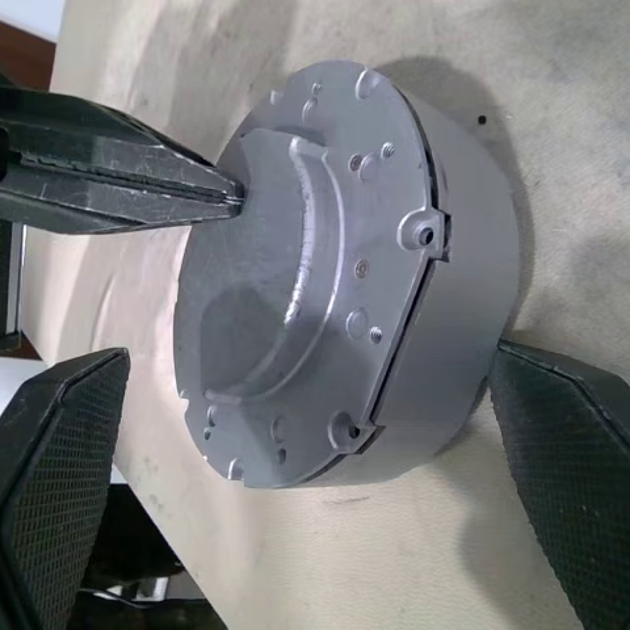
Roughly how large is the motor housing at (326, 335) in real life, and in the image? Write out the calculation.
Physical span ≈ 7.8 cm
Endpoints: (269, 488), (417, 98)
Span in pixels = √((417 - 269)² + (488 - 98)²) = 417 px
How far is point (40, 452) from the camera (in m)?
0.064
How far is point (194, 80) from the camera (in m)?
0.247
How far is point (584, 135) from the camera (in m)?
0.095
